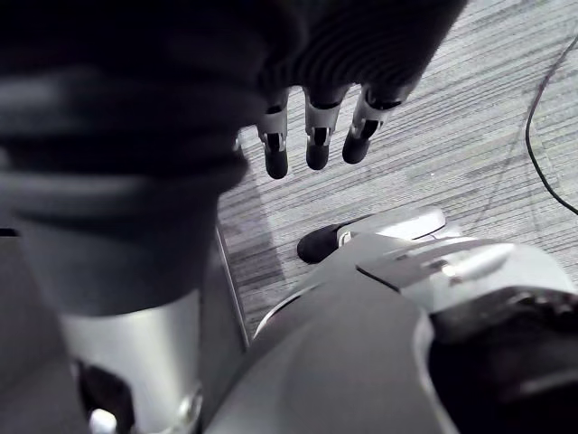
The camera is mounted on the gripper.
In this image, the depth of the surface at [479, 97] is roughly 19.9in.
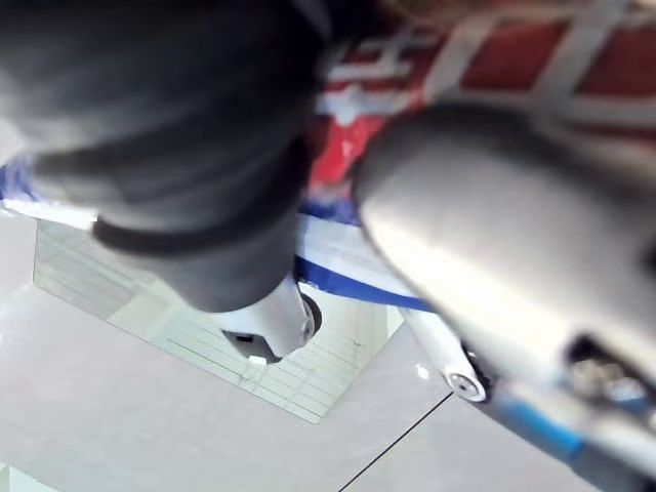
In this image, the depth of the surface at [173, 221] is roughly 2.3in.
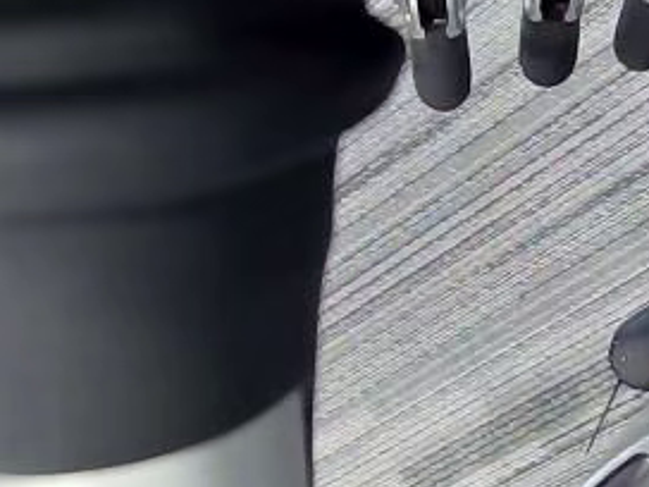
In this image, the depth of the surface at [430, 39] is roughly 6.4in.
